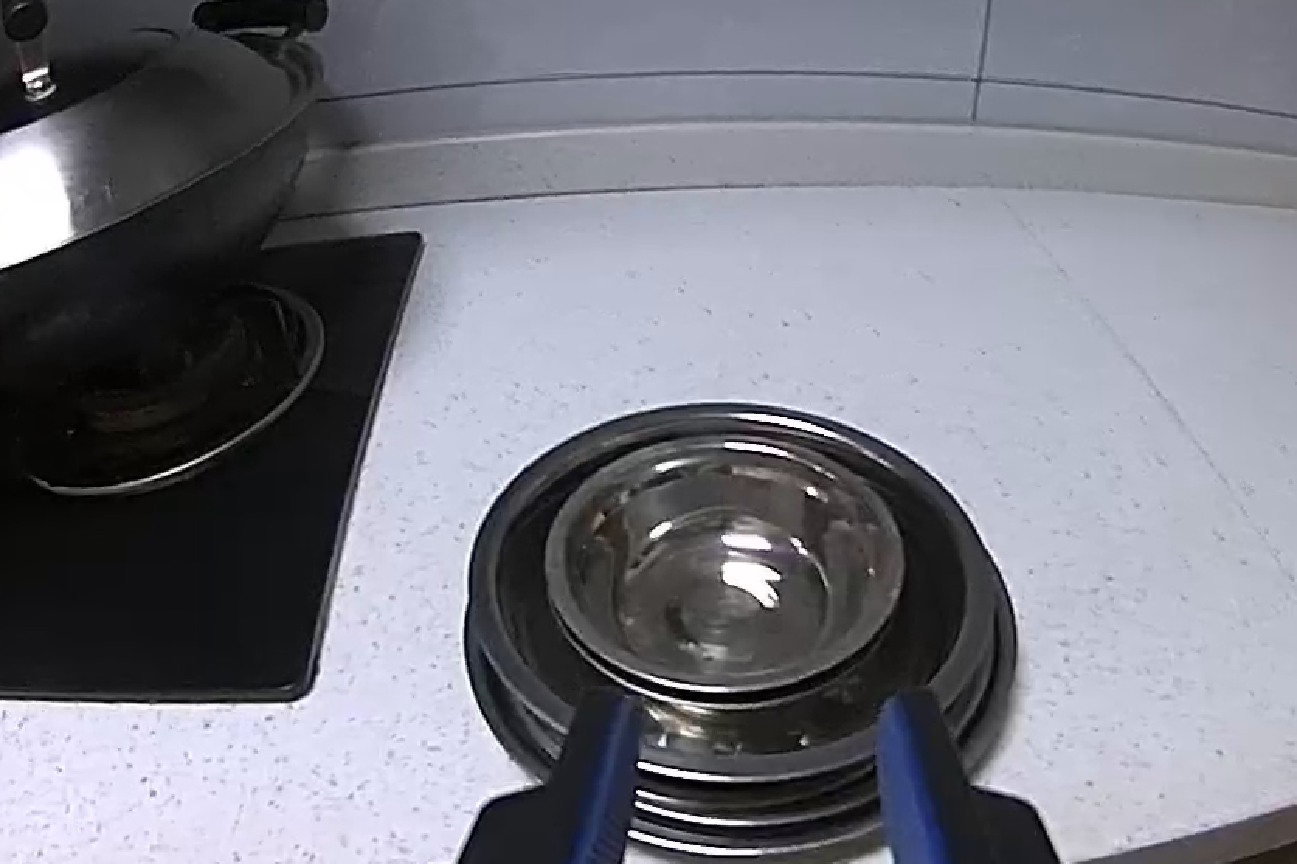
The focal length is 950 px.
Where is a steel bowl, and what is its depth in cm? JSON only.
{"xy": [709, 565], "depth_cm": 37.3}
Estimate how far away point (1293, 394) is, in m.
0.527
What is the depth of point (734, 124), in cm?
67.7
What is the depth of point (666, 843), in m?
0.277
